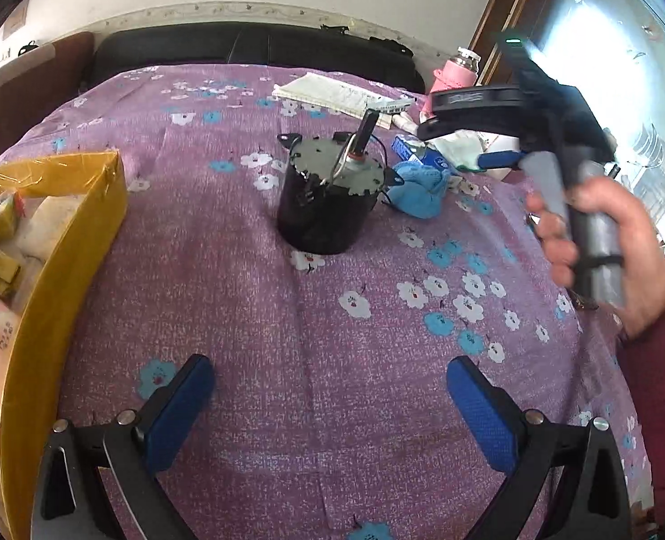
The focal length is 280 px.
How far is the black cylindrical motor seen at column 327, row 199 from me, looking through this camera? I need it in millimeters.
About 139 millimeters
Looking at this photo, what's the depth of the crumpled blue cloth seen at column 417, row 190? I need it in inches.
About 8.2 inches
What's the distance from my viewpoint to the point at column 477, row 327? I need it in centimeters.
About 16.6 centimeters
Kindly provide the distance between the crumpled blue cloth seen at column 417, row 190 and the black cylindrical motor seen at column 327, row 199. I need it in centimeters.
About 10.4 centimeters
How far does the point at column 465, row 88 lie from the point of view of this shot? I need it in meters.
About 0.151 meters
